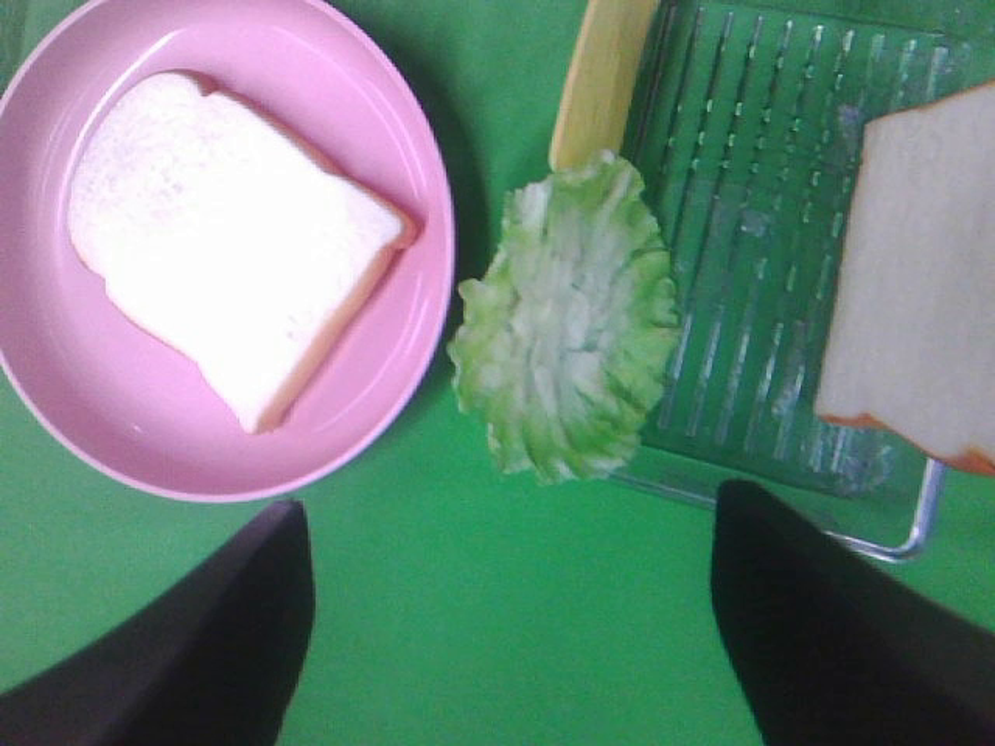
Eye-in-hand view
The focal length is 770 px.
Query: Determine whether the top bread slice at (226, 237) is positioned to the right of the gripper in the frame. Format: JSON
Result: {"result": false}
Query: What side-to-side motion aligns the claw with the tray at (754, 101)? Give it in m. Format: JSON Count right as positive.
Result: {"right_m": 0.103}
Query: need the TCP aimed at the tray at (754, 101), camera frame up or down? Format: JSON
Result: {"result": "up"}
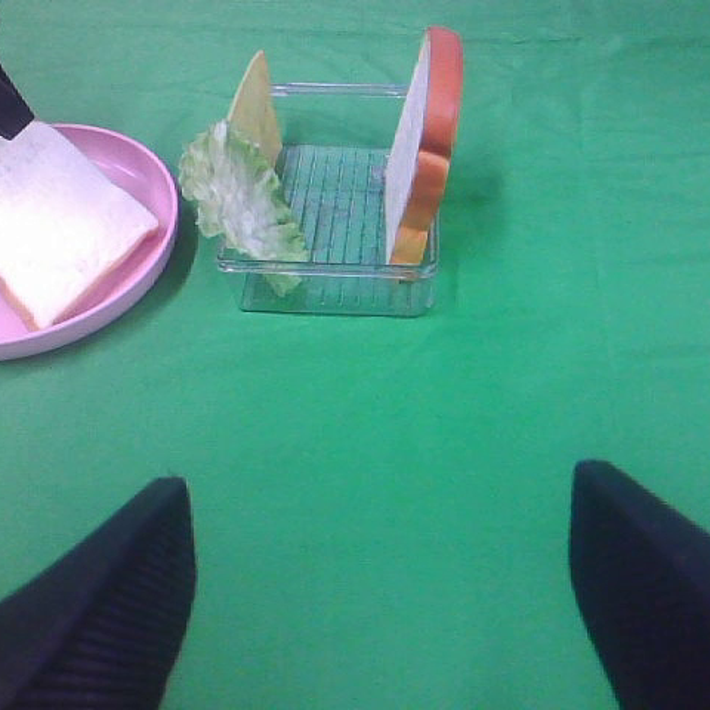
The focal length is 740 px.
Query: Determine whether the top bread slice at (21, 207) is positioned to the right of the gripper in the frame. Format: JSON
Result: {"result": false}
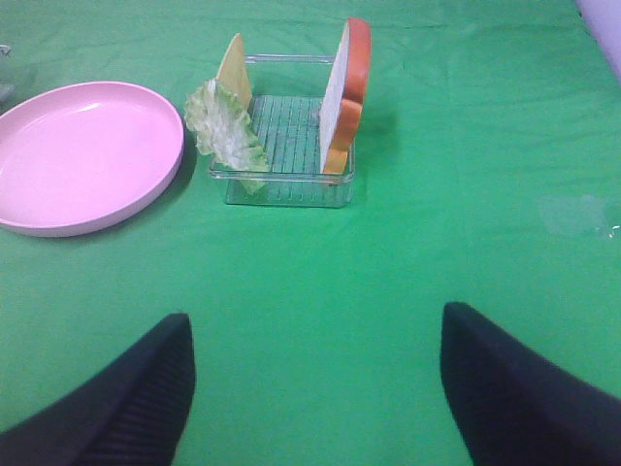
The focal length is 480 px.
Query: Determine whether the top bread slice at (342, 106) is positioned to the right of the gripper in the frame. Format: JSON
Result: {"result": true}
